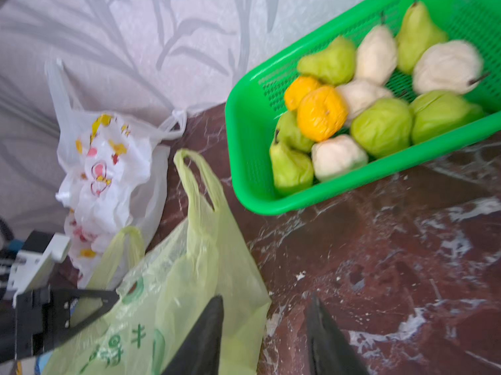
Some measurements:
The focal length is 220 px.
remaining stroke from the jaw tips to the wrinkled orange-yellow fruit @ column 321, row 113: 9 in
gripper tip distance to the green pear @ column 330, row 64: 13 in
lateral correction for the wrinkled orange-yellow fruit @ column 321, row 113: 3 in right
